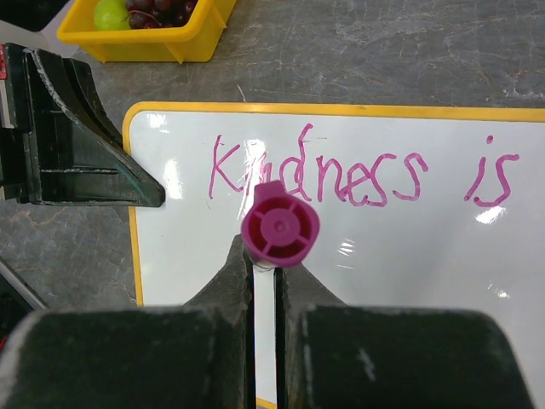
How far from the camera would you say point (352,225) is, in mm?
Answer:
About 187 millimetres from the camera.
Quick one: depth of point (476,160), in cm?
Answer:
Looks like 15.7 centimetres.
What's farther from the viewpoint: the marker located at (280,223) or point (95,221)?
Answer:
Point (95,221) is more distant.
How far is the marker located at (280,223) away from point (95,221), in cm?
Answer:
Somewhere around 38.2 centimetres.
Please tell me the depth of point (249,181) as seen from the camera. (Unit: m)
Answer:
Depth: 0.204 metres.
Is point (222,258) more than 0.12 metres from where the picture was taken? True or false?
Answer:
true
